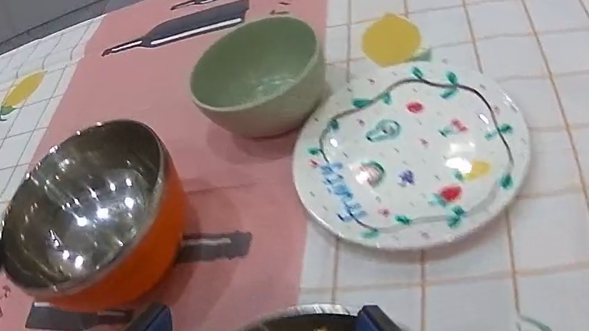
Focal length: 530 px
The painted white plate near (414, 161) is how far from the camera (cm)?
Roughly 31 centimeters from the viewpoint.
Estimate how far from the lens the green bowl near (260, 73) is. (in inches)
Roughly 16 inches from the viewpoint.
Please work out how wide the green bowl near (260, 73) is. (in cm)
About 10 centimeters across.
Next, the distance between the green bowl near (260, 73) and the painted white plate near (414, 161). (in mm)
143 millimeters or so.
